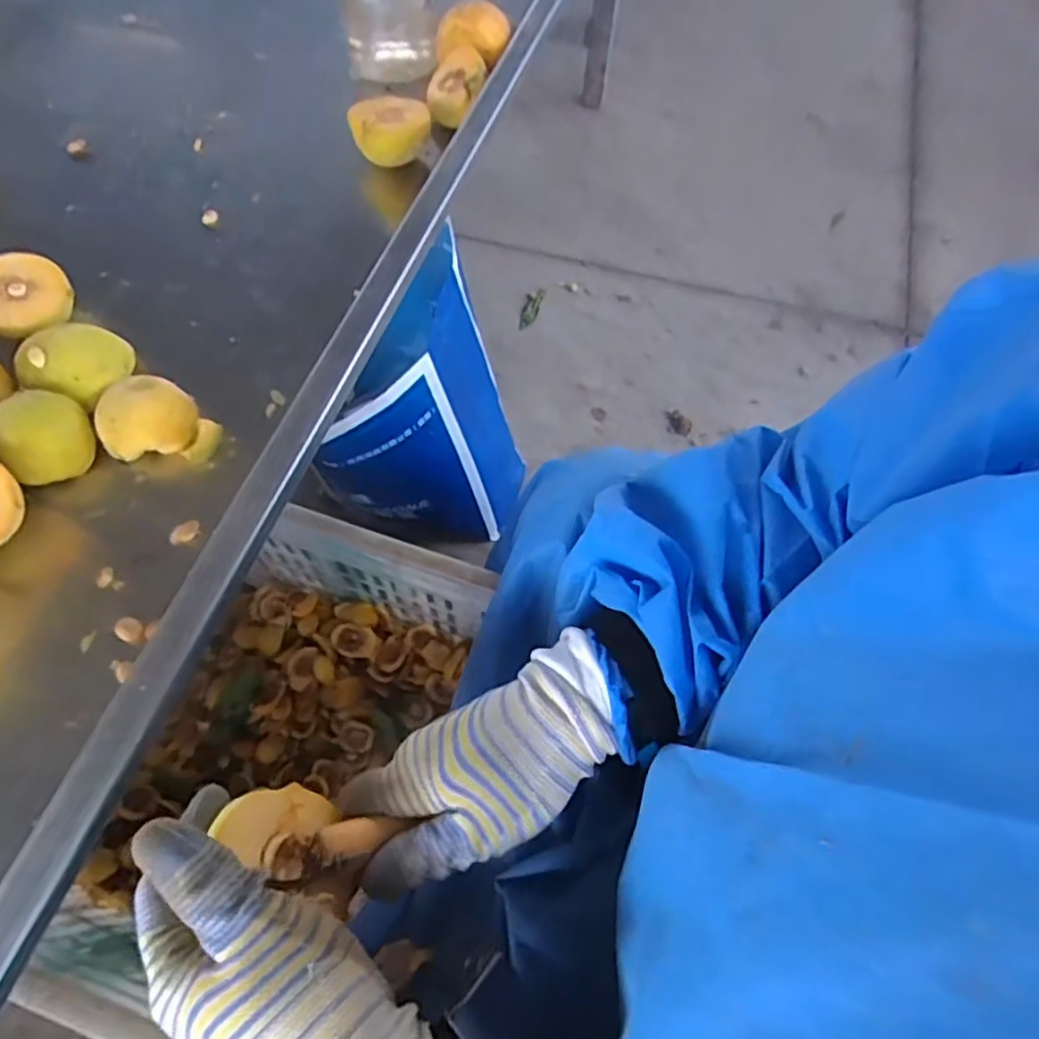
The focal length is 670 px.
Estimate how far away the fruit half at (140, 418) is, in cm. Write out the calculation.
Endpoints: (93, 418), (199, 418)
Physical size ≈ 7.0 cm
Apparent size = 199 - 93 = 106 px
Depth = focal length × physical size / apparent size = 670 × 7.0 / 106 = 44.2 cm
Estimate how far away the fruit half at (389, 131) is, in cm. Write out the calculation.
Endpoints: (348, 124), (431, 124)
Physical size ≈ 7.0 cm
Apparent size = 431 - 348 = 83 px
Depth = focal length × physical size / apparent size = 670 × 7.0 / 83 = 56.5 cm
